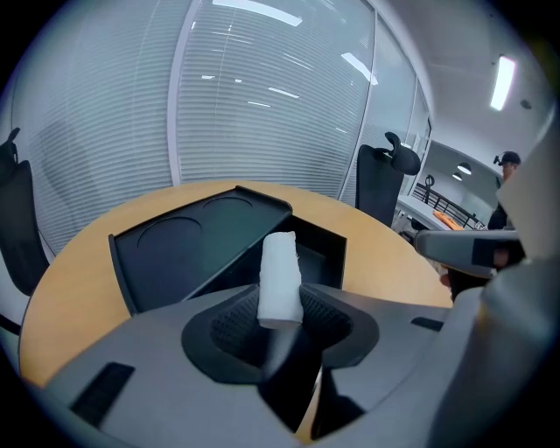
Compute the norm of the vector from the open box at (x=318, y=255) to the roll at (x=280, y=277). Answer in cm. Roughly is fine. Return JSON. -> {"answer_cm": 16}
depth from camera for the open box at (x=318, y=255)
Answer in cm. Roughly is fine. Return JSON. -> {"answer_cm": 24}
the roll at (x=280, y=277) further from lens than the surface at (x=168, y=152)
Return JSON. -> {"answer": false}
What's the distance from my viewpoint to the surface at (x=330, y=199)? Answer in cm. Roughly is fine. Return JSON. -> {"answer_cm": 53}
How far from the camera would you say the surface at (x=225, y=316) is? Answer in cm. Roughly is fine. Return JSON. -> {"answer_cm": 6}
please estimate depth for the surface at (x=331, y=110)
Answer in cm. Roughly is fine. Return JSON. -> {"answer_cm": 60}
